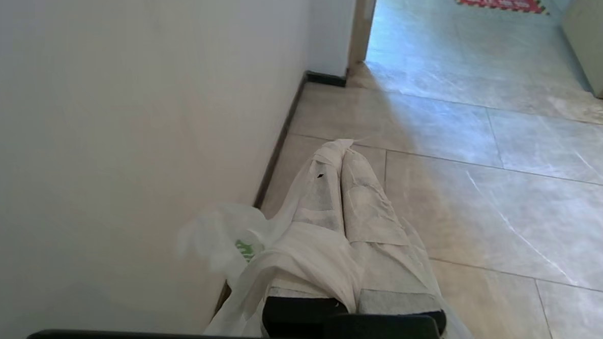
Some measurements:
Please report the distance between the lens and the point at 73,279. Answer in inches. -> 11.9 in
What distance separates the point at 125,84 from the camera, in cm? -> 32.7 cm
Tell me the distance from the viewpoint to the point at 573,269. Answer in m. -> 0.867 m
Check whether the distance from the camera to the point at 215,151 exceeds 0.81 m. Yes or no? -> no
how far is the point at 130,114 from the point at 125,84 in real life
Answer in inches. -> 1.2 in
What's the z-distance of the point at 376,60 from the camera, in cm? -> 160.1 cm
